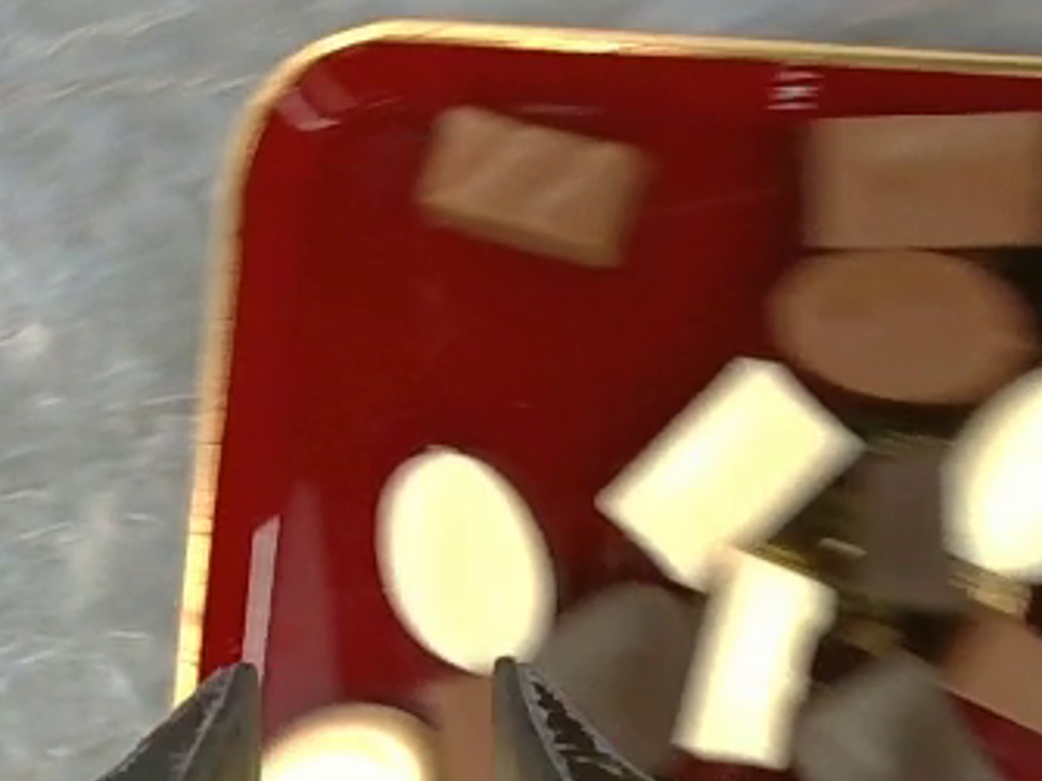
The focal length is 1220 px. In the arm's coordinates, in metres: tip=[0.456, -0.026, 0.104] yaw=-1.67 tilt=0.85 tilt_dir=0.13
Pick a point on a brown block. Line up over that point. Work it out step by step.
Brown block: pixel (533, 188)
Spot straight below the gripper: (479, 623)
Offset right in the image ≈ 0.008 m
Offset up in the image ≈ 0.076 m
Image right, in the arm's axes = (cos(yaw), sin(yaw)) = (cos(-1.67), sin(-1.67)) = (-0.099, -0.995)
Image up, in the arm's axes = (-sin(yaw), cos(yaw)) = (0.995, -0.099)
Move = offset right × image right + offset up × image up = 0.008 × (-0.099, -0.995) + 0.076 × (0.995, -0.099) = (0.075, -0.015) m
Goal = tip + move = (0.456, -0.026) + (0.075, -0.015) = (0.531, -0.041) m
Distance to move = √(0.075² + (-0.015)²) = 0.076 m
Already lined up (within 0.02 m)? 0.076 ≥ 0.02, so no
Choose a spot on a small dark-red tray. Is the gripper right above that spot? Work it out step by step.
Small dark-red tray: pixel (374, 337)
Spot straight below the gripper: (479, 623)
Offset right in the image ≈ -0.023 m
Offset up in the image ≈ 0.053 m
Image right, in the arm's axes = (cos(yaw), sin(yaw)) = (cos(-1.67), sin(-1.67)) = (-0.099, -0.995)
Image up, in the arm's axes = (-sin(yaw), cos(yaw)) = (0.995, -0.099)
Move = offset right × image right + offset up × image up = -0.023 × (-0.099, -0.995) + 0.053 × (0.995, -0.099) = (0.055, 0.018) m
Goal = tip + move = (0.456, -0.026) + (0.055, 0.018) = (0.511, -0.008) m
Distance to move = √(0.055² + 0.018²) = 0.058 m
Lined up (within 0.02 m)? 0.058 ≥ 0.02, so no
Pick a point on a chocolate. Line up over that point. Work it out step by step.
Chocolate: pixel (884, 754)
Spot straight below the gripper: (479, 623)
Offset right in the image ≈ 0.068 m
Offset up in the image ≈ -0.020 m
Image right, in the arm's axes = (cos(yaw), sin(yaw)) = (cos(-1.67), sin(-1.67)) = (-0.099, -0.995)
Image up, in the arm's axes = (-sin(yaw), cos(yaw)) = (0.995, -0.099)
Move = offset right × image right + offset up × image up = 0.068 × (-0.099, -0.995) + (-0.020) × (0.995, -0.099) = (-0.027, -0.066) m
Goal = tip + move = (0.456, -0.026) + (-0.027, -0.066) = (0.429, -0.092) m
Distance to move = √((-0.027)² + (-0.066)²) = 0.071 m
Already lined up (within 0.02 m)? 0.071 ≥ 0.02, so no
